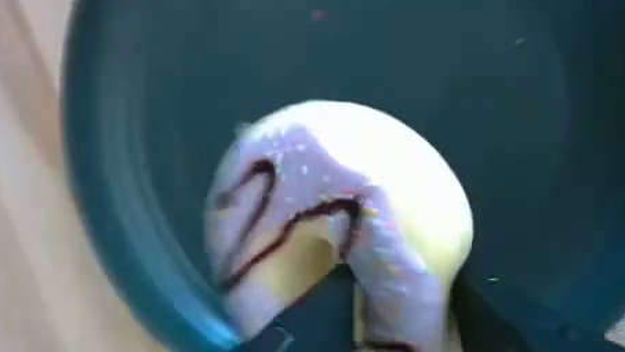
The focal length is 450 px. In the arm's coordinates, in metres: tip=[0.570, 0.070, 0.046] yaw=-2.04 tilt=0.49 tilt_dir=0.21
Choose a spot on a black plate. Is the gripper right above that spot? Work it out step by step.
Black plate: at (545, 64)
Where the gripper would land: (412, 290)
Gap right in the image ≈ 0.033 m
Gap up in the image ≈ 0.064 m
Image right, in the arm's axes = (cos(yaw), sin(yaw)) = (cos(-2.04), sin(-2.04)) = (-0.452, -0.892)
Image up, in the arm's axes = (-sin(yaw), cos(yaw)) = (0.892, -0.452)
Move = gap right * image right + gap up * image up = 0.033 * (-0.452, -0.892) + 0.064 * (0.892, -0.452) = (0.042, -0.058) m
Target = tip + move = (0.570, 0.070) + (0.042, -0.058) = (0.612, 0.012) m
Length of the move = sqrt(0.042^2 + (-0.058)^2) = 0.072 m
Lined up (within 0.02 m)? 0.072 >= 0.02, so no
